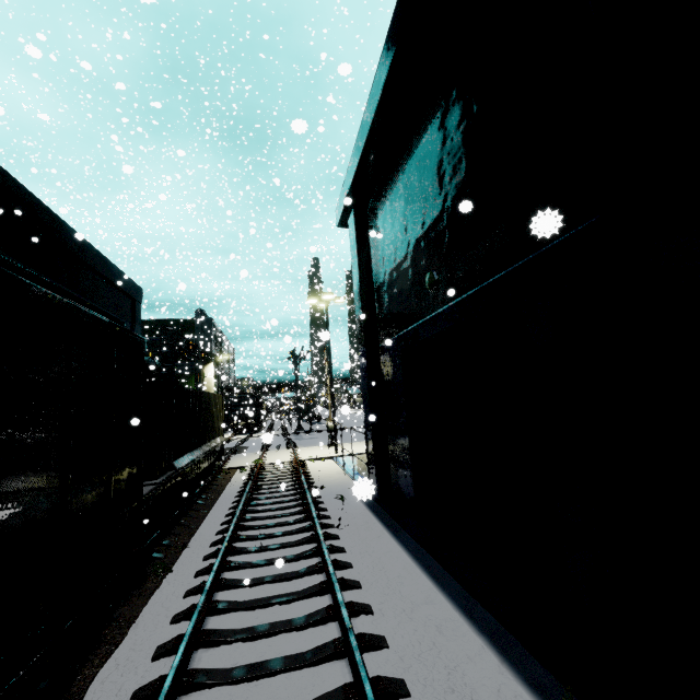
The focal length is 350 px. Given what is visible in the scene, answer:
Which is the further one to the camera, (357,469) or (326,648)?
(357,469)

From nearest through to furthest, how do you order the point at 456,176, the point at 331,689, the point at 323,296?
the point at 331,689, the point at 456,176, the point at 323,296

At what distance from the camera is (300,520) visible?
952 centimetres

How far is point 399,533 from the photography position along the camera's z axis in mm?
8586

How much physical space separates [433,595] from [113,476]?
5862mm

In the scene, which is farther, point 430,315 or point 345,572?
point 430,315

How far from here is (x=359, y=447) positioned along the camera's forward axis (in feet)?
76.3

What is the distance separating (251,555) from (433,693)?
198 inches

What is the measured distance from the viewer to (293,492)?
12.6m

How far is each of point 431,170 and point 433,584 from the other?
808cm

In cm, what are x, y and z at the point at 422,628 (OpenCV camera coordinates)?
(103, 395, 496)

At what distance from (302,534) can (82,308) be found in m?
6.85

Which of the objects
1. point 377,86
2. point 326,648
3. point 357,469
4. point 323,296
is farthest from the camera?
point 323,296

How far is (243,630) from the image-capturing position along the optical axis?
5.00 meters

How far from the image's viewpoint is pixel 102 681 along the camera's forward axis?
4438mm

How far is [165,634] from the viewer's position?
5.15 metres

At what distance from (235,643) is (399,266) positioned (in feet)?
27.7

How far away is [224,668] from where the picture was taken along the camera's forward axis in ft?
14.0

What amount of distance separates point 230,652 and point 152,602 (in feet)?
8.38

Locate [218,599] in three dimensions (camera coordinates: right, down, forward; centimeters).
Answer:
(-214, 407, 570)

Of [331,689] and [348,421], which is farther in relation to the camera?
[348,421]

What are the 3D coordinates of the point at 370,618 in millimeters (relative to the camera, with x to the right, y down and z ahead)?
(296, 3926, 5117)

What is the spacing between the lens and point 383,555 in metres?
7.45
